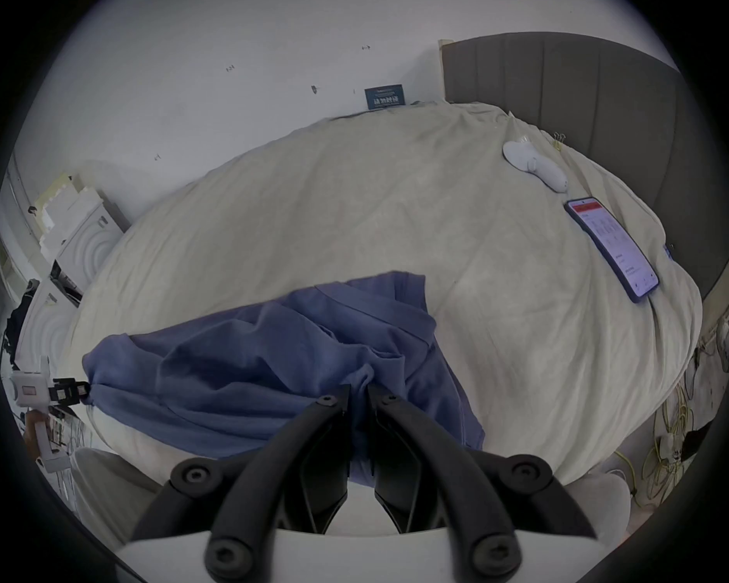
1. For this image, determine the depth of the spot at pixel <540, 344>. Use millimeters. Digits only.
130
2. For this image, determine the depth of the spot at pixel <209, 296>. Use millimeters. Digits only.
233
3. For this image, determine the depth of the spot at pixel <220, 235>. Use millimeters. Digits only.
311
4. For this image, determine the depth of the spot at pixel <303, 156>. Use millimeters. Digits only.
435
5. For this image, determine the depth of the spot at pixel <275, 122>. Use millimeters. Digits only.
795
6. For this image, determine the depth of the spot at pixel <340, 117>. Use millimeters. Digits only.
776
